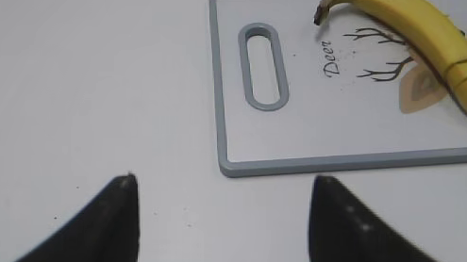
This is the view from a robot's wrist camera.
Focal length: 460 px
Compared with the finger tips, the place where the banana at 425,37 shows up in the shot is higher.
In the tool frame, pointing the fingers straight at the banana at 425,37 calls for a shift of 18.4 centimetres right and 3.2 centimetres down.
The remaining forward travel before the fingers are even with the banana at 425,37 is 30.4 centimetres.
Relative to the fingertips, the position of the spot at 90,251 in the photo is lower.
